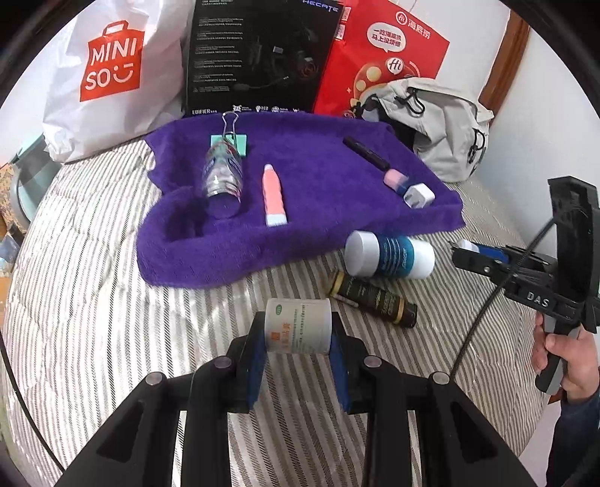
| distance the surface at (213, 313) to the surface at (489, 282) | 320 mm |
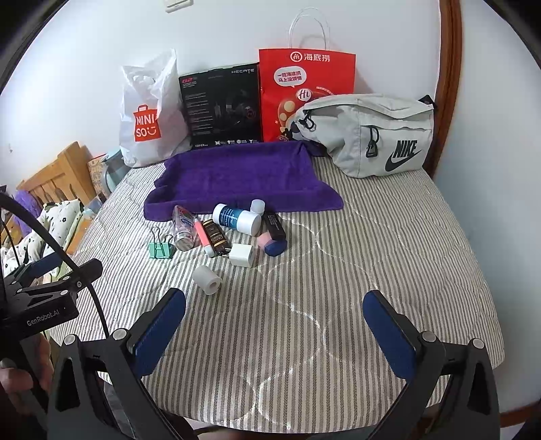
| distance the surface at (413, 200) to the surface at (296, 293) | 337 mm |
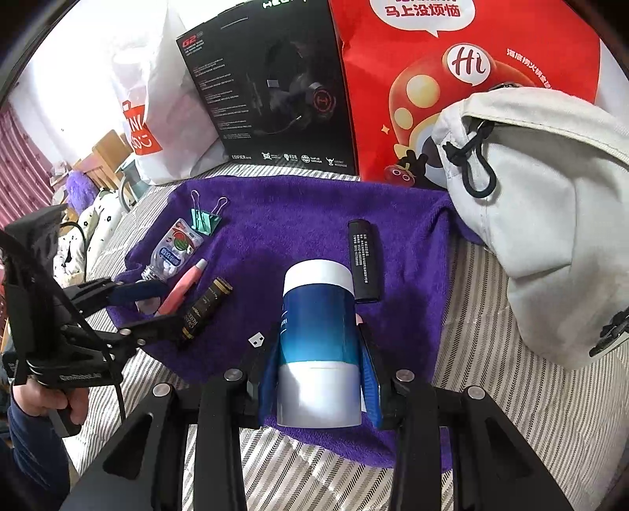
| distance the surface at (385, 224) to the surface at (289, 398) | 173 mm |
